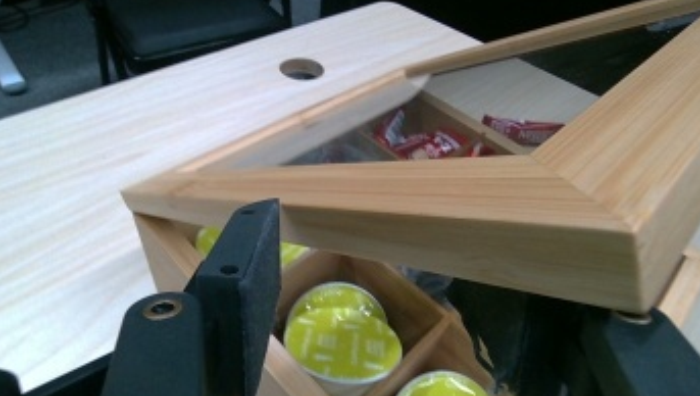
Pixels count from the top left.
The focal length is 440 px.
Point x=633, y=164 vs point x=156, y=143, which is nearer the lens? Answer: Point x=633, y=164 is in front.
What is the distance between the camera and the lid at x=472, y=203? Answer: Around 81 millimeters.
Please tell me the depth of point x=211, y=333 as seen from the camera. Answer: Around 73 millimeters.
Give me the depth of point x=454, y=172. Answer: Its depth is about 94 millimeters.
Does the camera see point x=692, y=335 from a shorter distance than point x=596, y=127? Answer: No.
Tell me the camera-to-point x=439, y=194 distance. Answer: 87 millimeters or so.
